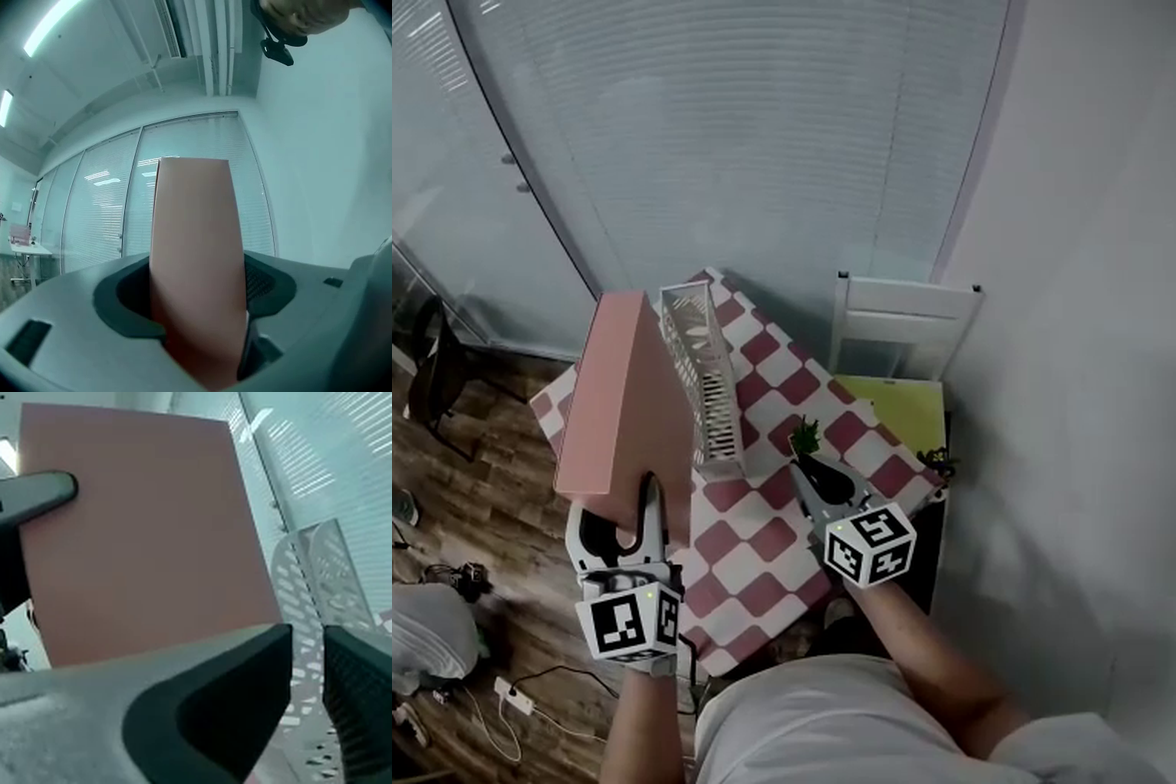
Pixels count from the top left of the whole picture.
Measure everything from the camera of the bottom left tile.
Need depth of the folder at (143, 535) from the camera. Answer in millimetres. 261 mm
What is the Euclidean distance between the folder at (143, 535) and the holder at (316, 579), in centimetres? 29.4 cm
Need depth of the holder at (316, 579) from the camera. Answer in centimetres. 42.2 cm
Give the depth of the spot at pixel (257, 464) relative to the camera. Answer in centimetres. 106.5 cm
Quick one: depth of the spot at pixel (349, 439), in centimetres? 57.8 cm
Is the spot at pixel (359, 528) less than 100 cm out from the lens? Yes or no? Yes
